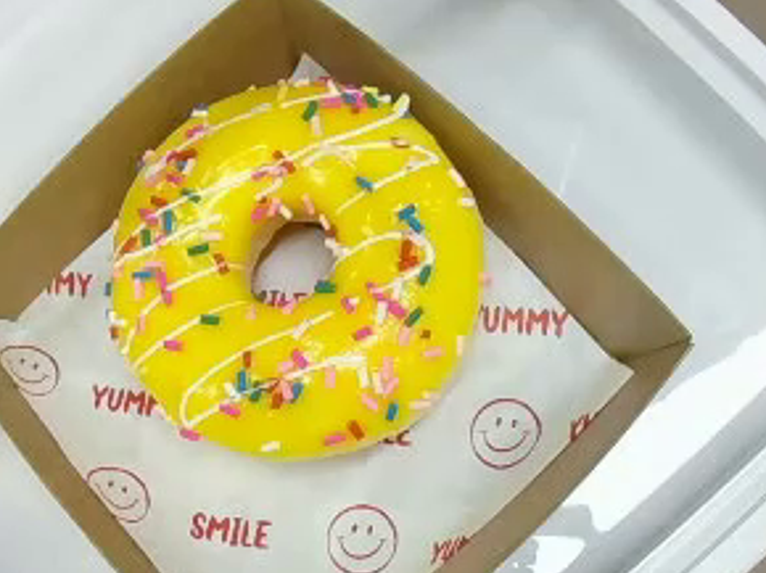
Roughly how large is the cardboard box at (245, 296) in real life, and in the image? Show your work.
Real size: about 14.6 cm
Edges: (87, 138), (505, 556)
Size in pixels = sqrt((505 - 87)^2 + (556 - 138)^2) = 591 px
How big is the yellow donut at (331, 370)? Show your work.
Real size: about 9.0 cm
Edges: (285, 456), (308, 82)
Size in pixels = sqrt((308 - 285)^2 + (456 - 82)^2) = 375 px
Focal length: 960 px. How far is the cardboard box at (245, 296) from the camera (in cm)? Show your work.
Depth = focal length * real size / size in pixels = 960 * 14.6 / 591 = 23.7 cm
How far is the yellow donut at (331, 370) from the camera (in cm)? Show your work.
Depth = focal length * real size / size in pixels = 960 * 9.0 / 375 = 23.0 cm
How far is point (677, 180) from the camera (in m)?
0.234
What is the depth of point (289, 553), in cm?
23.8
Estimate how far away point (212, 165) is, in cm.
22.3
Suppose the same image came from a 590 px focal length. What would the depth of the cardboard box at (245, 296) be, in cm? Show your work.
Depth = focal length * real size / size in pixels = 590 * 14.6 / 591 = 14.6 cm
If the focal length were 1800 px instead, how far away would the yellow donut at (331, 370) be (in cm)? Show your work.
Depth = focal length * real size / size in pixels = 1800 * 9.0 / 375 = 43.2 cm
